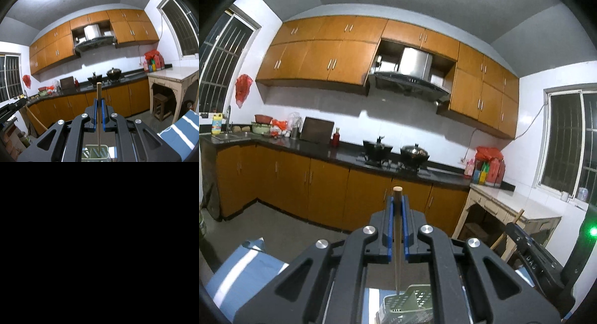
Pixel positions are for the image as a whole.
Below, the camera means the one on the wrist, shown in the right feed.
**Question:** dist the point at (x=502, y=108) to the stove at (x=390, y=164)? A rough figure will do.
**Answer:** 161 cm

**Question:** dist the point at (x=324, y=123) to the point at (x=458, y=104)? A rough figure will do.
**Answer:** 159 cm

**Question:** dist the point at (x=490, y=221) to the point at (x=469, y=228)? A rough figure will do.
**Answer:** 40 cm

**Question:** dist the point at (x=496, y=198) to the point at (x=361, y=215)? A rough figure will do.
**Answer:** 121 cm

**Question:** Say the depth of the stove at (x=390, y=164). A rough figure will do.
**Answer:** 151 cm

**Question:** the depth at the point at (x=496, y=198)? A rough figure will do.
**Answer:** 101 cm

